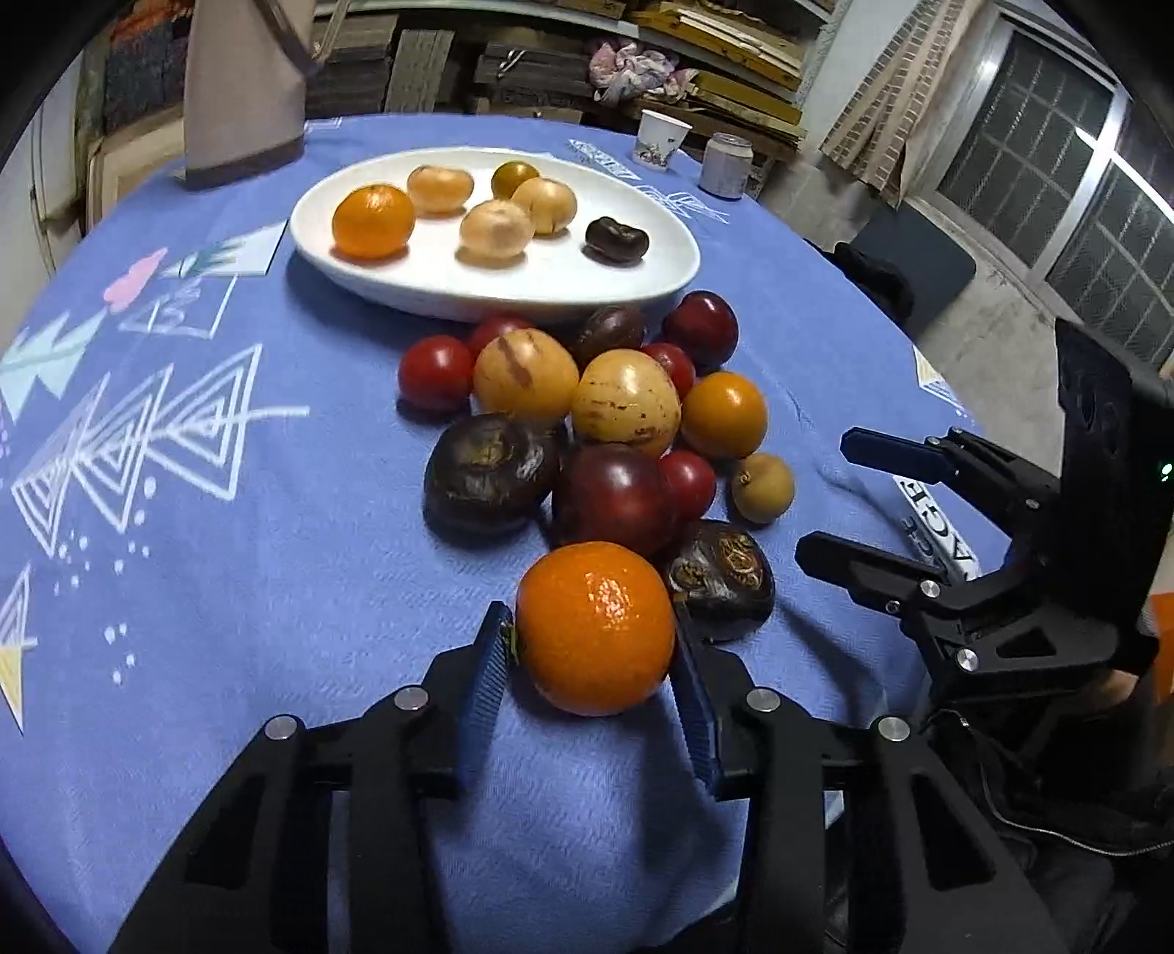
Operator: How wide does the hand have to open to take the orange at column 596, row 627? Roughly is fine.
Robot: 38 mm
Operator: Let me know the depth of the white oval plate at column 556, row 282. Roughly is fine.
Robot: 236 mm
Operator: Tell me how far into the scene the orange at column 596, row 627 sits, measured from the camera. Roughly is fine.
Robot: 97 mm
